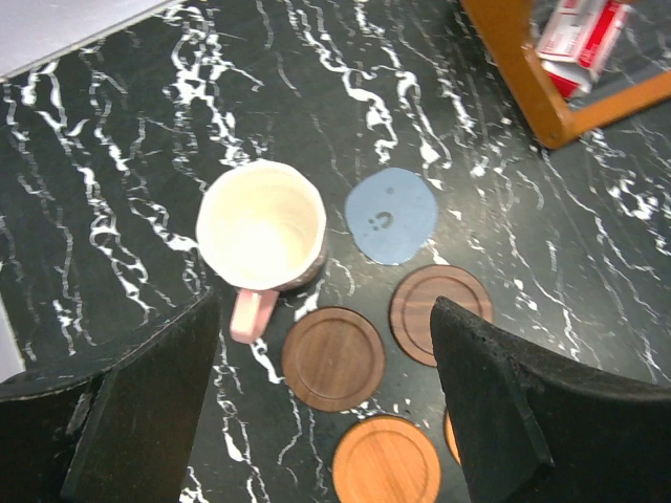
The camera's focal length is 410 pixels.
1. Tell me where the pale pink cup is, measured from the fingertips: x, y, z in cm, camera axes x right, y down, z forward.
(-4.4, -4.6, 14.1)
